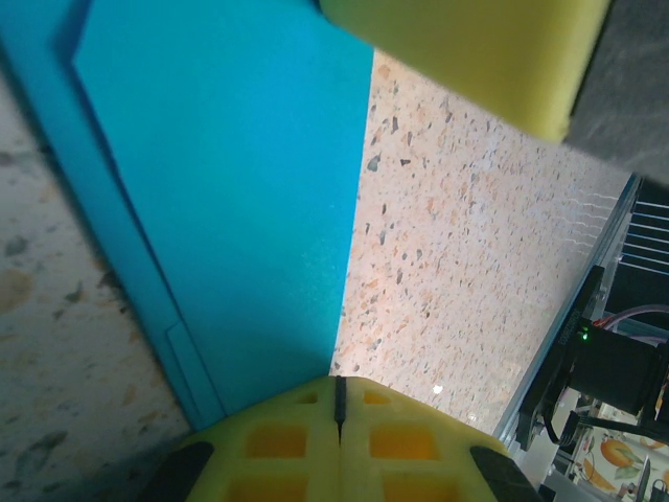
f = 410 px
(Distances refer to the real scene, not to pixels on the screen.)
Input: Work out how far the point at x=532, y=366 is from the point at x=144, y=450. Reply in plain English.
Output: A string stretched from the point at x=532, y=366 to the point at x=144, y=450 would measure 310 millimeters.
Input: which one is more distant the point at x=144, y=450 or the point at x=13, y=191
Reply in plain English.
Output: Of the point at x=144, y=450 and the point at x=13, y=191, the one with the larger depth is the point at x=144, y=450.
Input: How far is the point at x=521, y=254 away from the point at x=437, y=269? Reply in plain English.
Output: distance from the point at x=521, y=254 to the point at x=437, y=269 is roughly 89 millimeters
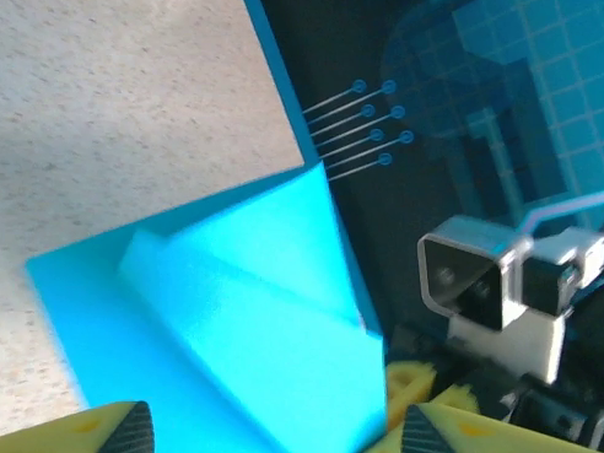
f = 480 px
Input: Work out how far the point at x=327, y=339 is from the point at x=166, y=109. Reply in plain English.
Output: A string stretched from the point at x=327, y=339 to the point at x=166, y=109 would measure 375 millimeters.
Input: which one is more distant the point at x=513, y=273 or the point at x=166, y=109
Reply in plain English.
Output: Of the point at x=513, y=273 and the point at x=166, y=109, the one with the larger depth is the point at x=166, y=109.
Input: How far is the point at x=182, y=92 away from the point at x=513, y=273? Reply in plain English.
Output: distance from the point at x=182, y=92 to the point at x=513, y=273 is roughly 398 millimeters
